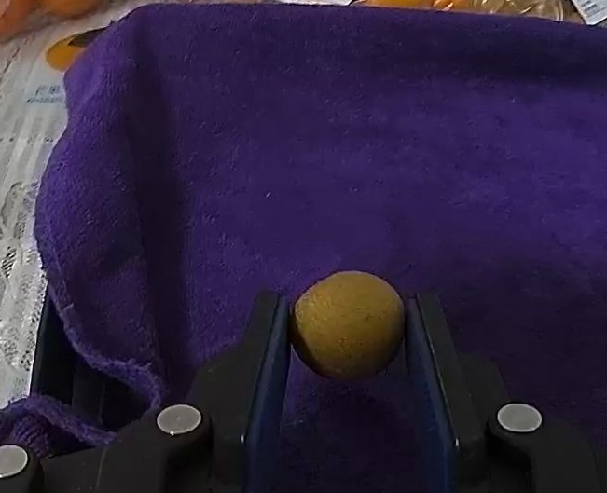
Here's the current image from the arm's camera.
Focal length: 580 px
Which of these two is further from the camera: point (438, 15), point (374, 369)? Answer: point (438, 15)
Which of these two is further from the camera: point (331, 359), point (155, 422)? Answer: point (331, 359)
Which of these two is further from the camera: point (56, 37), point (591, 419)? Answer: point (56, 37)
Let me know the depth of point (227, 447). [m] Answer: 0.079
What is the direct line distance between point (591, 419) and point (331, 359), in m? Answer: 0.085
